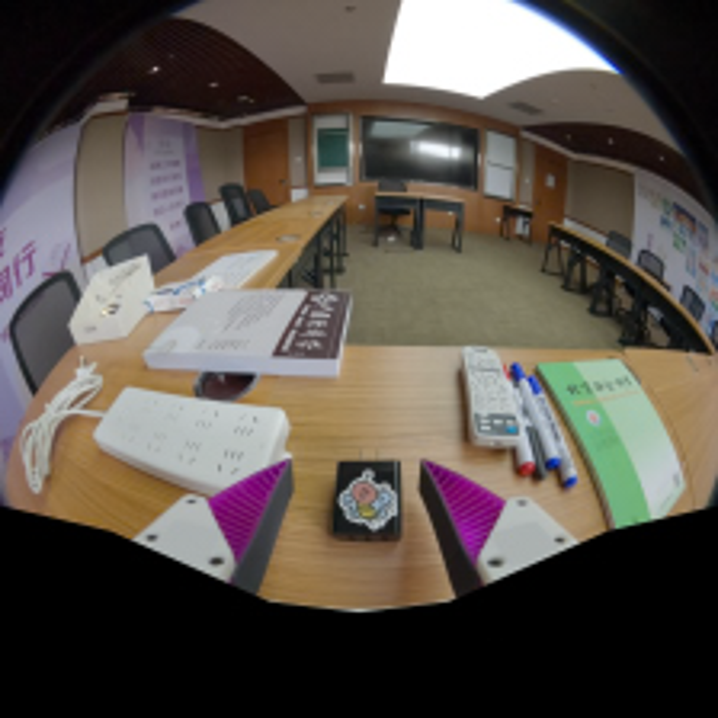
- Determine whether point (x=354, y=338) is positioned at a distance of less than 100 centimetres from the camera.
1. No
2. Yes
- 1
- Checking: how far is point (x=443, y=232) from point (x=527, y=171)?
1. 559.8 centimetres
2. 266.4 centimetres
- 2
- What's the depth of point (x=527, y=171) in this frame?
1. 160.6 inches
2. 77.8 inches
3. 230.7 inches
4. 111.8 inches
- 1
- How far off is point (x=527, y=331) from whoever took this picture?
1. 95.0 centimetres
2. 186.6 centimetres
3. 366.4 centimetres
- 2
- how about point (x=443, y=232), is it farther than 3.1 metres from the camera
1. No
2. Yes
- 2
